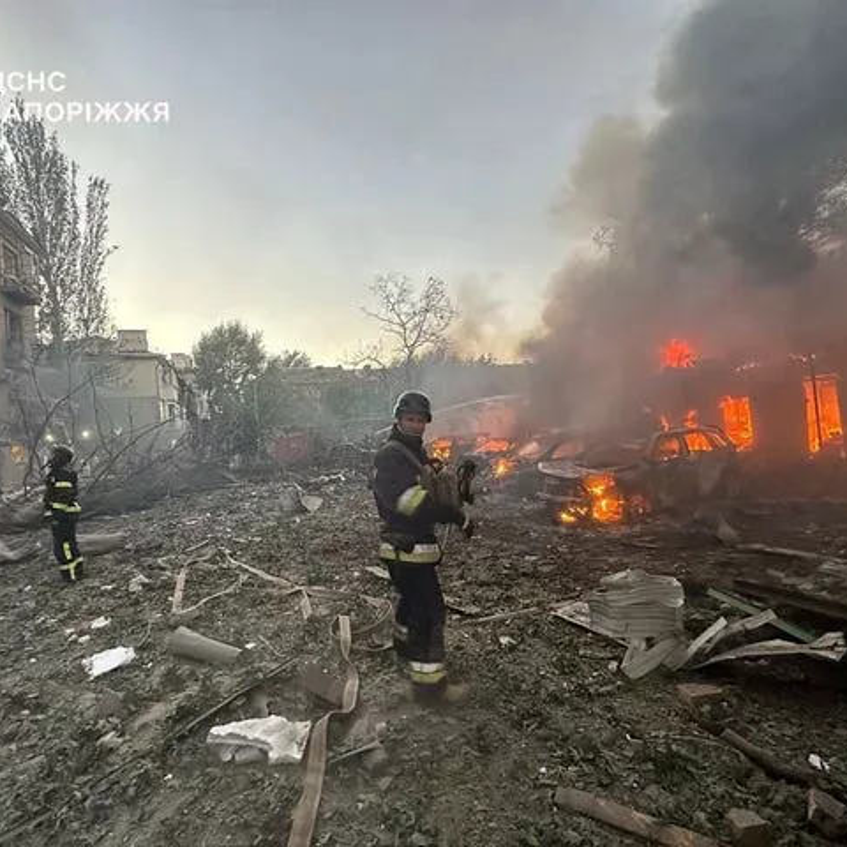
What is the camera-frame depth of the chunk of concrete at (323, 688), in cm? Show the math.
Edges: (299, 674), (341, 698)
Actual span across the line of sight ≈ 30.4 cm
Span in pixels = sqrt((341 - 299)^2 + (698 - 674)^2) = 48 px
Focal length ≈ 550 px
Distance = focal length * actual span / span in pixels = 550 * 30.4 / 48 = 348.3 cm
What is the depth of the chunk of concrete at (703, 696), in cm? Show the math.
Edges: (676, 693), (725, 693)
Actual span across the line of sight ≈ 29.3 cm
Span in pixels = 725 - 676 = 49 px
Distance = focal length * actual span / span in pixels = 550 * 29.3 / 49 = 328.9 cm
